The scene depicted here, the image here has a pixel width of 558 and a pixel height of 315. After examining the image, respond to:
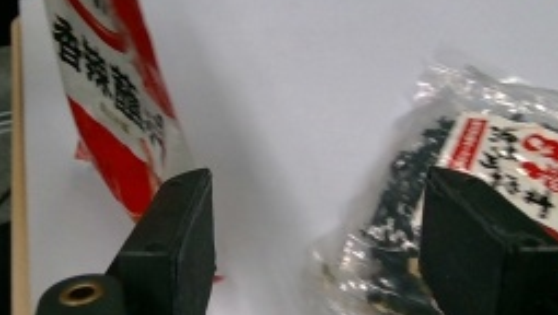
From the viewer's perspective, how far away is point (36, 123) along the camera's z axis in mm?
361

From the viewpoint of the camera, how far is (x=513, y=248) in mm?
69

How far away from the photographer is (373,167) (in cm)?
32.6

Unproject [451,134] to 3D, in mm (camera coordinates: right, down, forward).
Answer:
(114, -15, 313)

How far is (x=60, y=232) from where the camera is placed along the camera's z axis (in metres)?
0.29

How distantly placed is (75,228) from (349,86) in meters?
0.23

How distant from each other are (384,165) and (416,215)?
0.222 ft

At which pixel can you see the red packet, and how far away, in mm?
(106, 51), 214 mm

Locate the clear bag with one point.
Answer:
(528, 182)

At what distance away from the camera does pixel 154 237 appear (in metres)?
0.07

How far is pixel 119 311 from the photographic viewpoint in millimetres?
61

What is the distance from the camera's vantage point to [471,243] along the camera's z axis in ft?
0.26

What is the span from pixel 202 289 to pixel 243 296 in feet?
0.62

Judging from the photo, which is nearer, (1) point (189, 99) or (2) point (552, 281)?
(2) point (552, 281)

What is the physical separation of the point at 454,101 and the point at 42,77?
1.080 feet

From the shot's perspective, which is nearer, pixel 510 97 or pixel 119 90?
pixel 119 90

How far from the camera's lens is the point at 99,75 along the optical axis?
228 mm

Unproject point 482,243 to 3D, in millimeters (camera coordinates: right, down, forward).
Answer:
(32, 14, 75)

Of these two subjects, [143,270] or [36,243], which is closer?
[143,270]
